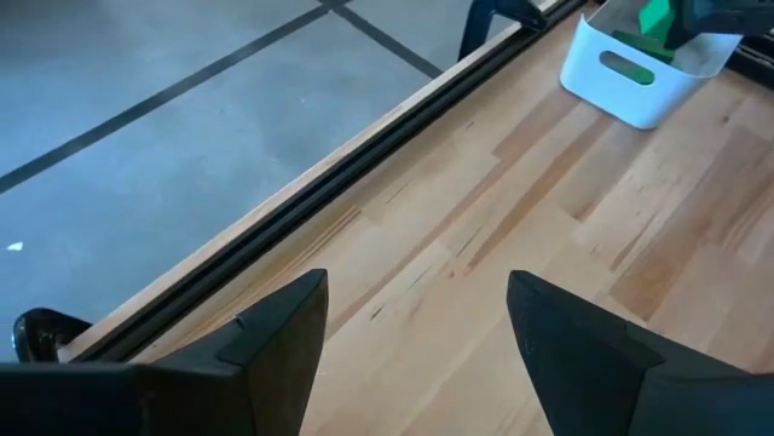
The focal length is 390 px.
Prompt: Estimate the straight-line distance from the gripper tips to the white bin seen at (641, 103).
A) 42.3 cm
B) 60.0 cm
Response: A)

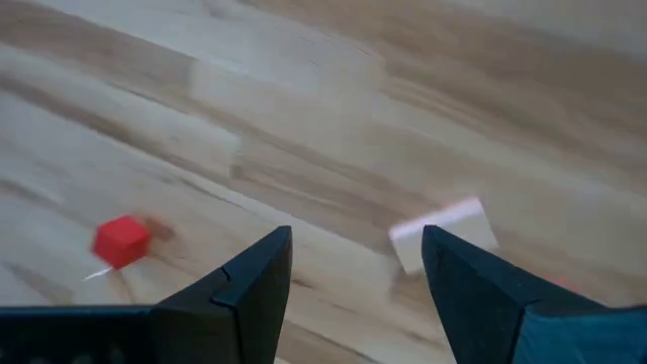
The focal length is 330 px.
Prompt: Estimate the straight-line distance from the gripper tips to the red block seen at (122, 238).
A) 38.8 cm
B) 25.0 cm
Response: B)

